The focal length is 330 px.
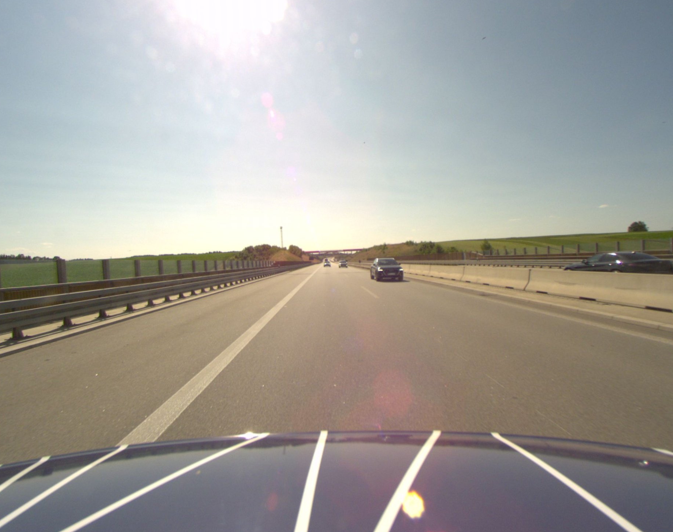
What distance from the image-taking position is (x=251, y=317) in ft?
33.1

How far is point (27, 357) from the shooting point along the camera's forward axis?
6122mm

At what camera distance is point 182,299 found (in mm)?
14703

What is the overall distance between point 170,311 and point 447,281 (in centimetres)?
1565

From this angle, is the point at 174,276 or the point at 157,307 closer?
the point at 157,307

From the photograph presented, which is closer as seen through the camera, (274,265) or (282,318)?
(282,318)

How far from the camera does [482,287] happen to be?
1616cm

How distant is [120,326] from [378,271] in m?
20.2

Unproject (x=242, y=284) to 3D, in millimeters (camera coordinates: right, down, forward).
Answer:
(-6780, 1342, 23518)

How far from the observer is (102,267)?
11.4m

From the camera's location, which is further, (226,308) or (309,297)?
(309,297)

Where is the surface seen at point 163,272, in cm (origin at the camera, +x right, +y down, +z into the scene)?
(-826, 29, 1554)

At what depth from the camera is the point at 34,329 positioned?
6884 millimetres

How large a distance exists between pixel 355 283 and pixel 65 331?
18.5 m

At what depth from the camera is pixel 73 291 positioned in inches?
388

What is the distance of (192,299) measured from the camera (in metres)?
14.8

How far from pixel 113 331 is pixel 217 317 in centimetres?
273

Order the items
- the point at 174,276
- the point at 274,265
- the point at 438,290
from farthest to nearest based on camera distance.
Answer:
the point at 274,265, the point at 438,290, the point at 174,276

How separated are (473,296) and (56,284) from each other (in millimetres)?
15039

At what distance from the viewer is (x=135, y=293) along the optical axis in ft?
36.5

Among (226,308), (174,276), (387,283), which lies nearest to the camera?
(226,308)

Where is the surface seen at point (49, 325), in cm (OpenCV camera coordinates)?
(-646, 133, 725)

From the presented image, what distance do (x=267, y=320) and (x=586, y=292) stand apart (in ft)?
30.4
